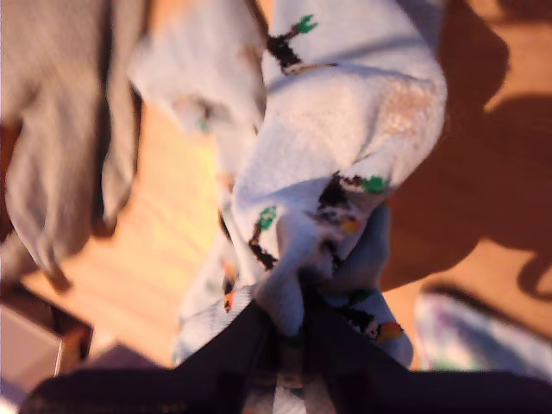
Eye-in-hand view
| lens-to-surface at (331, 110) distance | 11.8 cm |
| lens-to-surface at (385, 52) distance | 12.1 cm |
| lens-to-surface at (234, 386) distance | 6.4 cm |
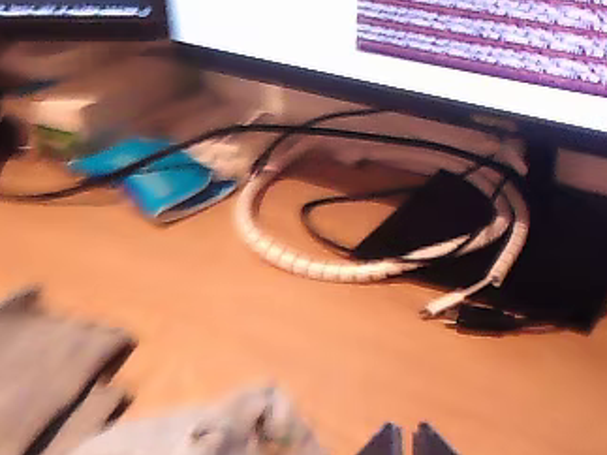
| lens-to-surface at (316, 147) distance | 76.3 cm |
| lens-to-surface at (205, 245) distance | 64.3 cm |
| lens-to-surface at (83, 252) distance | 64.2 cm |
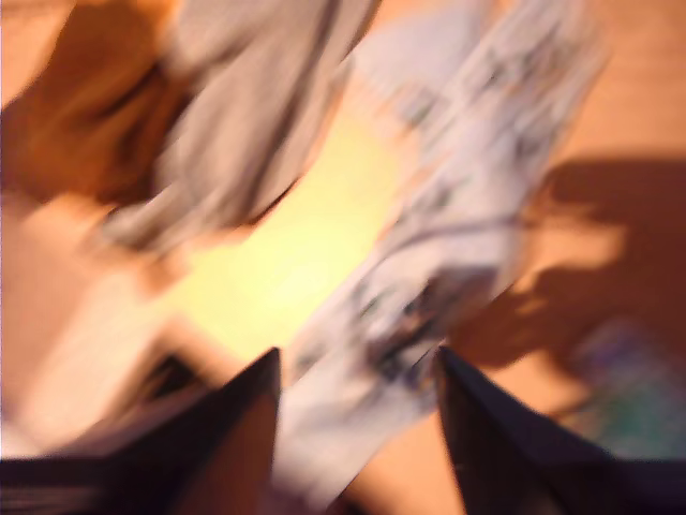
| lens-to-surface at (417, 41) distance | 28.5 cm |
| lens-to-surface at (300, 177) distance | 29.9 cm |
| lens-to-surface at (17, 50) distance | 32.8 cm |
